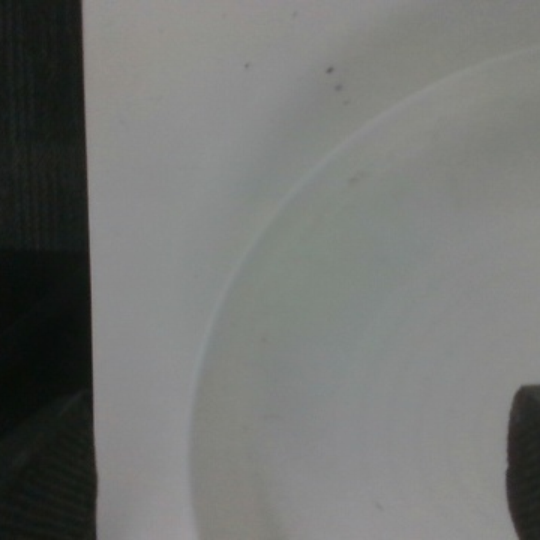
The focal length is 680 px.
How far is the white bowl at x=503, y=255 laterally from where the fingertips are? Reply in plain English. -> The left/right gap between the gripper fingers and the white bowl at x=503, y=255 measures 4.9 cm right.
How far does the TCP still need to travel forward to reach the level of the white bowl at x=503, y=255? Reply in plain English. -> The white bowl at x=503, y=255 lies ahead of the gripper tips, along the gripper axis, by 5.1 cm.
